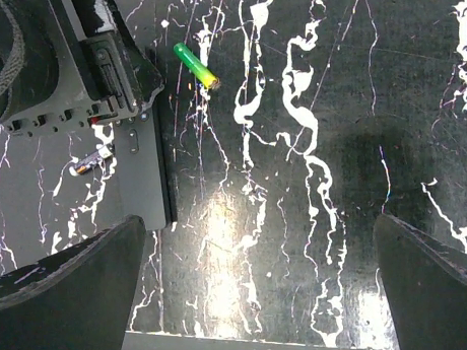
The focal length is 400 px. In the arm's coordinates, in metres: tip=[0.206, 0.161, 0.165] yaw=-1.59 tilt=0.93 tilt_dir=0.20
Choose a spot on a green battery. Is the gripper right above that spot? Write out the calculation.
Green battery: at (205, 76)
Spot straight below the gripper: (321, 207)
Error right in the image ≈ -0.085 m
Error up in the image ≈ 0.101 m
Image right, in the arm's axes = (cos(yaw), sin(yaw)) = (cos(-1.59), sin(-1.59)) = (-0.019, -1.000)
Image up, in the arm's axes = (-sin(yaw), cos(yaw)) = (1.000, -0.019)
Move = error right × image right + error up × image up = -0.085 × (-0.019, -1.000) + 0.101 × (1.000, -0.019) = (0.103, 0.083) m
Target = tip + move = (0.206, 0.161) + (0.103, 0.083) = (0.309, 0.244) m
Distance to move = √(0.103² + 0.083²) = 0.132 m
Lined up (within 0.02 m)? 0.132 ≥ 0.02, so no
